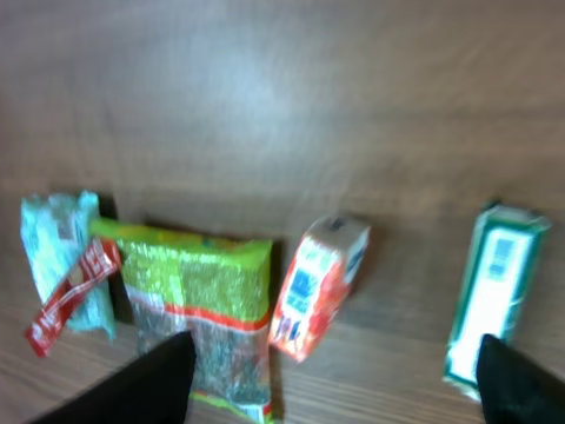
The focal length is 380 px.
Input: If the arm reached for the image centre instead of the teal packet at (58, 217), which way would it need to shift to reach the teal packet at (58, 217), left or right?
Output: left
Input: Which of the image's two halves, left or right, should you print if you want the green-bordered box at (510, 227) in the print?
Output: right
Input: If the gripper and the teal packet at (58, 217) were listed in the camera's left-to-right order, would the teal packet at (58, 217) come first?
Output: yes
